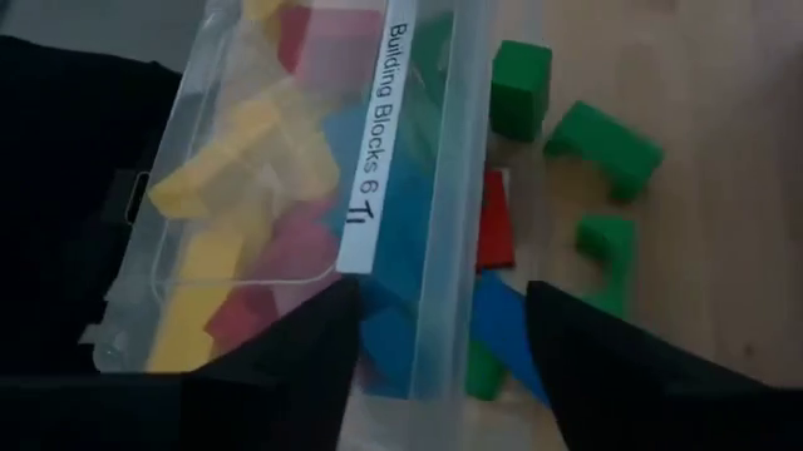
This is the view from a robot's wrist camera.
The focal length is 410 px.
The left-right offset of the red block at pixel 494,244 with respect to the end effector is 4 cm right.
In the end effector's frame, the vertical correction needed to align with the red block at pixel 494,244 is 4 cm down.
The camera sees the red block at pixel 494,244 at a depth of 24 cm.
